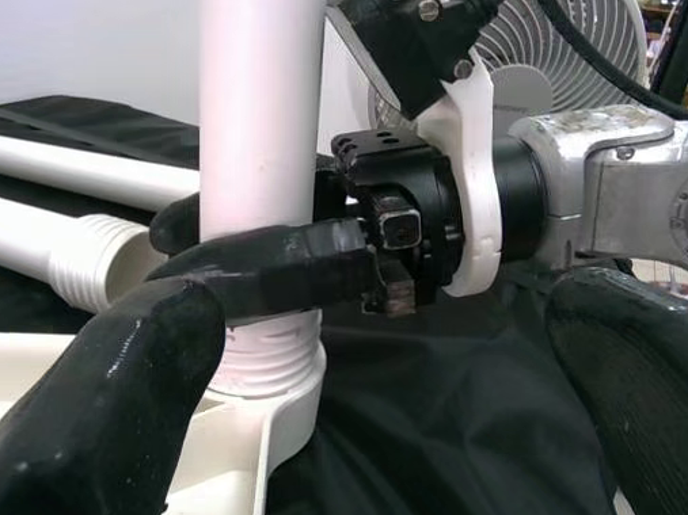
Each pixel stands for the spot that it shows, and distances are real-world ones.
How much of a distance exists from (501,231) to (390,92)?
0.059 meters

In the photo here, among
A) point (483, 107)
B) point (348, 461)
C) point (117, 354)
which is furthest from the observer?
point (348, 461)

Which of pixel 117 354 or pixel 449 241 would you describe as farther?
pixel 449 241

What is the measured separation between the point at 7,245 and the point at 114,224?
0.193 ft

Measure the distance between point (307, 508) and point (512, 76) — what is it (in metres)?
0.411

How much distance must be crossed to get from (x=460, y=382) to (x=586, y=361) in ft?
0.604

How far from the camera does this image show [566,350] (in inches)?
3.76

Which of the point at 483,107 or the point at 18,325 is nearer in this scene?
the point at 483,107

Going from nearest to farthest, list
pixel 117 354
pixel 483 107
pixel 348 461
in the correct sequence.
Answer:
pixel 117 354 < pixel 483 107 < pixel 348 461

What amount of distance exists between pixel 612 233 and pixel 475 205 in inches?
2.20

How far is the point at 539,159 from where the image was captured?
0.187 m

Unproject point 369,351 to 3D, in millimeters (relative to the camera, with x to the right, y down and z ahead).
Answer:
(13, 49, 285)

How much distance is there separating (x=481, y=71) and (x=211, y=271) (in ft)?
0.327

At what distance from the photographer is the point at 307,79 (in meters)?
0.163

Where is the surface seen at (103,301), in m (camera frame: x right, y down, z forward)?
(-0.115, 0.021, 0.261)

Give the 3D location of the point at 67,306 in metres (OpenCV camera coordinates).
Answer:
(-0.151, 0.027, 0.297)

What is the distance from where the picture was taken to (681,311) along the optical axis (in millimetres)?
74

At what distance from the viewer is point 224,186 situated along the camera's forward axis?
6.68 inches

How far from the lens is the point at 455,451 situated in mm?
229

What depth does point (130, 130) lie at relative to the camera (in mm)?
500

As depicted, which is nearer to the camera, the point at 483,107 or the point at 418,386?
the point at 483,107

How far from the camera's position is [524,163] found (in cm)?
18.7

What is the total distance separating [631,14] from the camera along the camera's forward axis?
1.444 feet
